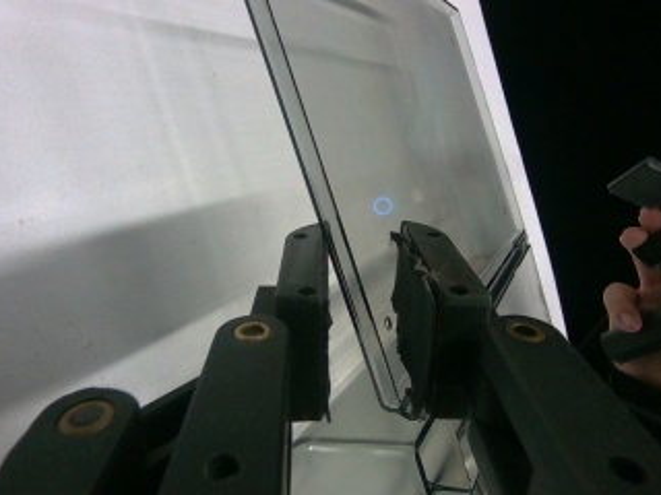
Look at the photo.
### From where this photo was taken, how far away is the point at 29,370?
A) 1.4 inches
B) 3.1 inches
B

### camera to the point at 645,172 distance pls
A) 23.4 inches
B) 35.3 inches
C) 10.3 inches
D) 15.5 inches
C

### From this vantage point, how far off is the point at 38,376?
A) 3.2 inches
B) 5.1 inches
A

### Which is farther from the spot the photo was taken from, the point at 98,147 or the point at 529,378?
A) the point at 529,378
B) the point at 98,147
B

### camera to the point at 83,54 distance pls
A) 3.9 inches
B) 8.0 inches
A

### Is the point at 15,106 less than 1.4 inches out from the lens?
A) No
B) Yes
A

